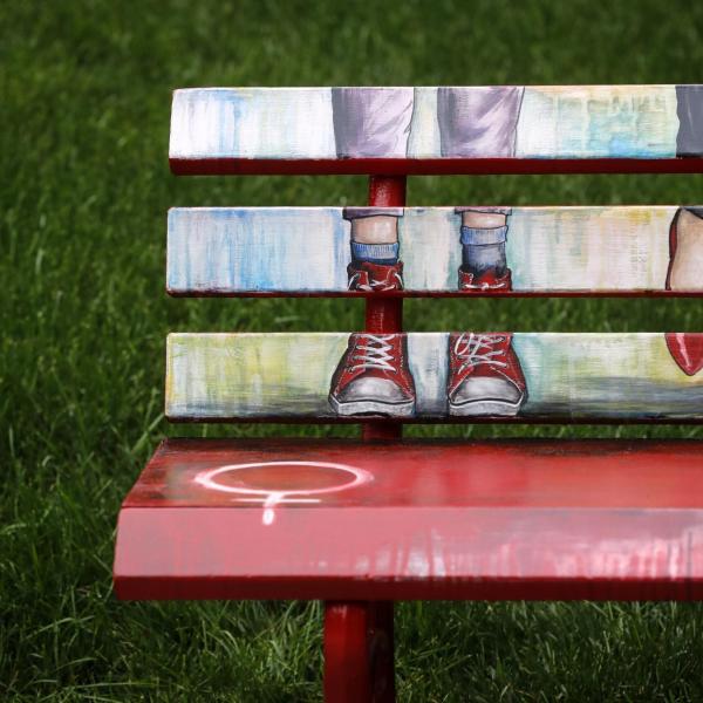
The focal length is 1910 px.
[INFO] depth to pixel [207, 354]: 2.00 m
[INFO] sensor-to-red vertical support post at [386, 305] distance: 2.04 m
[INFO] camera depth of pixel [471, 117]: 2.01 m
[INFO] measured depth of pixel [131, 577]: 1.59 m
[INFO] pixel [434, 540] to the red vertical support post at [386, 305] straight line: 0.47 m
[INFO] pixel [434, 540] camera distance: 1.62 m
